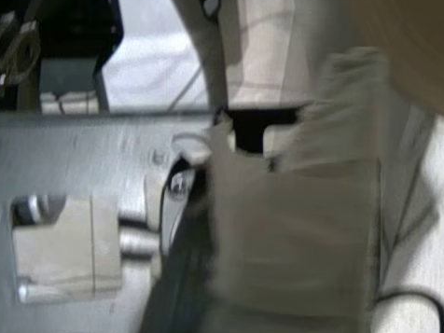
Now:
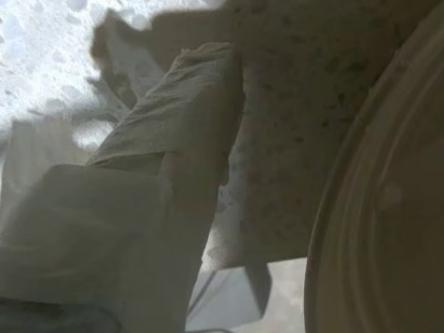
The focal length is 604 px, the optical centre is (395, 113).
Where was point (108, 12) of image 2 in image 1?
out of view
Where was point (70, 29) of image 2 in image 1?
out of view
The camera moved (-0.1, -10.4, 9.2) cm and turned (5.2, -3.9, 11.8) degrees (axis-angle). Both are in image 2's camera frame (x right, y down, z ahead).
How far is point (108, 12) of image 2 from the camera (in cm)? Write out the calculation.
In image 1: out of view, so can't triangulate
Depth by eye ≈ 12.2 cm
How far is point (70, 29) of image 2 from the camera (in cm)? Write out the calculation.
In image 1: out of view, so can't triangulate
Depth by eye ≈ 12.2 cm
